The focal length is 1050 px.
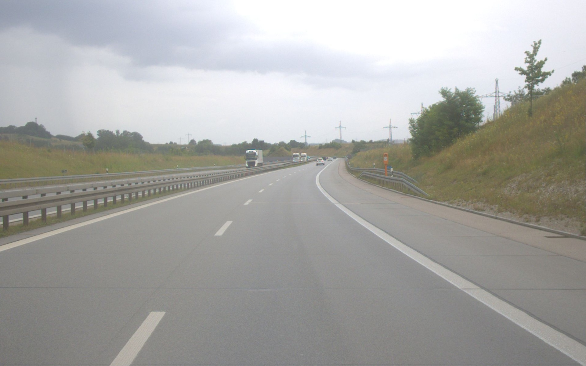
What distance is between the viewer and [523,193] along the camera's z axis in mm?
35885

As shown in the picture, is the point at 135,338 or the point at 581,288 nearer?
the point at 135,338

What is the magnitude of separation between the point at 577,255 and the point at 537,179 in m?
19.5

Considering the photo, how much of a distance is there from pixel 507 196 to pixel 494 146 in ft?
83.4

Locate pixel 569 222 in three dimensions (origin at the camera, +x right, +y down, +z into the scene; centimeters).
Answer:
(683, 105, 2569)

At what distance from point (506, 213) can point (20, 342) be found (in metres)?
23.6

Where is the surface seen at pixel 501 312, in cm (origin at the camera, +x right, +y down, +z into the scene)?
(220, 138, 1094)

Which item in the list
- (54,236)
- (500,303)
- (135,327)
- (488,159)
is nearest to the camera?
(135,327)

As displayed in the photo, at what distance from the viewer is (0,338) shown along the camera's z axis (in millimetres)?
9169

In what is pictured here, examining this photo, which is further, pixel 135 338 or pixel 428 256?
pixel 428 256

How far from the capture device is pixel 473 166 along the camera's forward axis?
60805mm

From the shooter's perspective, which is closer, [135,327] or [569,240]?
[135,327]

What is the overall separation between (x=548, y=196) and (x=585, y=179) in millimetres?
1290

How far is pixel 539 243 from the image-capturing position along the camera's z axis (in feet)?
68.6

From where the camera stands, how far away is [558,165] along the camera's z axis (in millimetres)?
37803

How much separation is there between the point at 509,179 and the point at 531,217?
1438 centimetres

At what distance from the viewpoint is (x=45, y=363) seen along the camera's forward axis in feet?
26.1

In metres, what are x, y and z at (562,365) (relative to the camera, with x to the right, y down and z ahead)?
(2.07, 1.42, 8.00)

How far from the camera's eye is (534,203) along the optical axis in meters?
32.0

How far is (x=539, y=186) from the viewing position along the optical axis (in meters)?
35.5

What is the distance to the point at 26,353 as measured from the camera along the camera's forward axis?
836 centimetres

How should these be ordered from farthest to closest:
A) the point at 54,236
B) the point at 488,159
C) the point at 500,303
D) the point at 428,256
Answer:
1. the point at 488,159
2. the point at 54,236
3. the point at 428,256
4. the point at 500,303

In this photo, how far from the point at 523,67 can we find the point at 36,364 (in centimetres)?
5904
